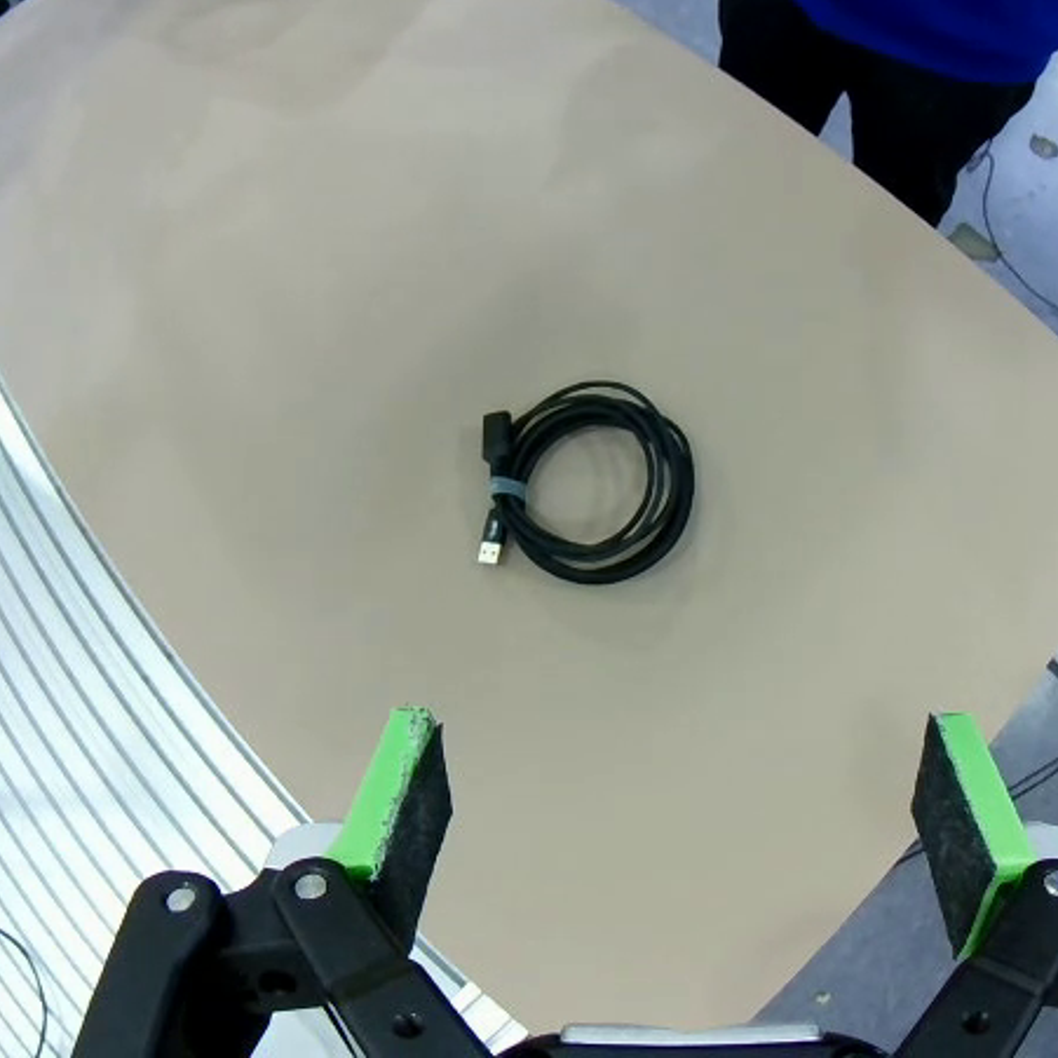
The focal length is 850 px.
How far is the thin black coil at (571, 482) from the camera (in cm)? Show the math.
Physical span: about 12.4 cm
Edge pixels: (488, 480), (692, 485)
Span in the image = sqrt((692 - 488)^2 + (485 - 480)^2) = 204 px
Distance from the camera = focal length * physical span / span in the image = 850 * 12.4 / 204 = 51.7 cm
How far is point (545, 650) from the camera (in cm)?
49.9
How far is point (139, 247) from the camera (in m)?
0.561
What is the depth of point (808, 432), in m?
0.554
